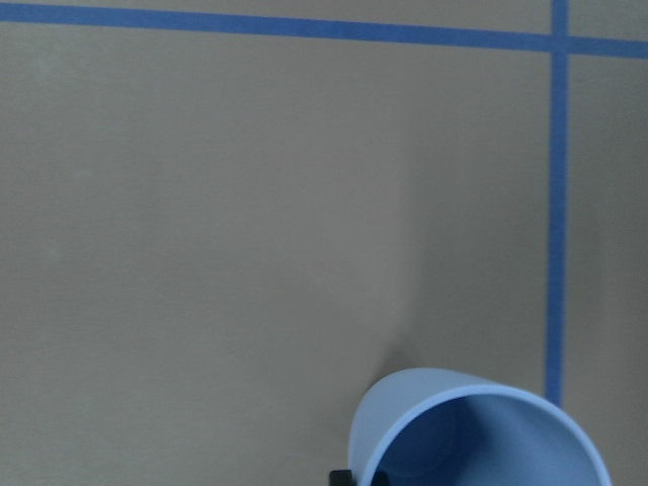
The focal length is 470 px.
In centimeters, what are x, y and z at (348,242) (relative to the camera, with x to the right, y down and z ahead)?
(1.3, -0.2, 24.7)

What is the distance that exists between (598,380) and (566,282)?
5.4 centimetres

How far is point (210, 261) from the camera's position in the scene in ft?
0.798

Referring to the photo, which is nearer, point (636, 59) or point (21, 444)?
point (21, 444)

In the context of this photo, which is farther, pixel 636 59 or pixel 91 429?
pixel 636 59

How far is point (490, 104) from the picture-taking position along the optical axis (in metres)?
0.253

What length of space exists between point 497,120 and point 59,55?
0.769 ft

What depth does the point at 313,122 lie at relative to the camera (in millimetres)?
249

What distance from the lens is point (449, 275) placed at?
0.249 m

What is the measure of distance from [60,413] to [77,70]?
17.7 cm

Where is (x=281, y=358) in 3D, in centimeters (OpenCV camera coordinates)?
(-2.2, 5.8, 24.3)

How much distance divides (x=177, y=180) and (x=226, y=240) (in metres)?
0.040

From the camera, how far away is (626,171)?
25.5cm

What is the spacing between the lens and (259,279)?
24.4 centimetres

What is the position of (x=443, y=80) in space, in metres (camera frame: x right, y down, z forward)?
(0.064, -0.089, 0.253)

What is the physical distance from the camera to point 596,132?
0.255 metres

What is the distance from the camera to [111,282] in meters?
0.241

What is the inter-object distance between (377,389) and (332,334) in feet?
0.115

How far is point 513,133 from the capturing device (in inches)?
9.97

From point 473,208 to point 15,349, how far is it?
0.247 metres
